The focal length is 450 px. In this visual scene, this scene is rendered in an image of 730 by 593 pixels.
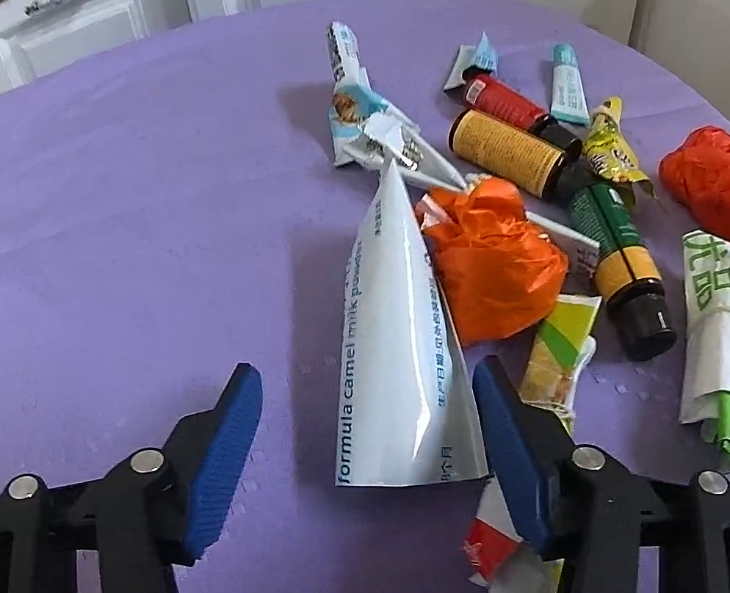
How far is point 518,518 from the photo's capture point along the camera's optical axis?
75 mm

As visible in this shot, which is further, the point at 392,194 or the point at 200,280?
the point at 200,280

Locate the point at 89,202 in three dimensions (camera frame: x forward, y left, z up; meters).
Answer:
(0.207, 0.149, 0.048)

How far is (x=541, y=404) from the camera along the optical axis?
0.373 feet

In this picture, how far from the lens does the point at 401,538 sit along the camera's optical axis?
0.109 metres

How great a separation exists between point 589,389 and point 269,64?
0.964ft

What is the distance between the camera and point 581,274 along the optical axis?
0.151 metres

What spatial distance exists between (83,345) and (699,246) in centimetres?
24.0

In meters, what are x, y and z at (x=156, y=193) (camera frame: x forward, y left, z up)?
(0.205, 0.105, 0.050)

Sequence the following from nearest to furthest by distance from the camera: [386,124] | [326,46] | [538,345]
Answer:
1. [538,345]
2. [386,124]
3. [326,46]

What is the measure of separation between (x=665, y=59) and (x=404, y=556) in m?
0.915

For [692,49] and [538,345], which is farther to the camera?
[692,49]

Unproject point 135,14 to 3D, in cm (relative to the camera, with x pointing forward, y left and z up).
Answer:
(50.4, 34.2, 40.8)

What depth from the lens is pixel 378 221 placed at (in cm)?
13.3

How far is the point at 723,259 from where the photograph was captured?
0.126m

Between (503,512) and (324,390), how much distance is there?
0.066 metres

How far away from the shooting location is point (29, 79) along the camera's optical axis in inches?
20.27

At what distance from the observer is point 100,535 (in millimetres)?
56

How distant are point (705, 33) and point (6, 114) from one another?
3.248 feet

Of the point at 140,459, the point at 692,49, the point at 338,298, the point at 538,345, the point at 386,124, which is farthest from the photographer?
the point at 692,49

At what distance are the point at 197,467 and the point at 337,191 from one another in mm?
143

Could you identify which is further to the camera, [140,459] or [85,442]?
[85,442]

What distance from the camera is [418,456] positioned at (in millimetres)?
106
